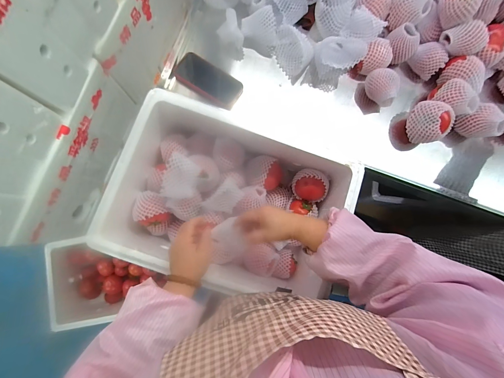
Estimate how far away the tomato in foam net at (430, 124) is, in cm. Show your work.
Edge pixels: (406, 121), (454, 121)
Physical size ≈ 11.6 cm
Size in the image = 454 - 406 = 48 px
Focal length ≈ 240 px
Distance = focal length * physical size / size in the image = 240 * 11.6 / 48 = 58.0 cm
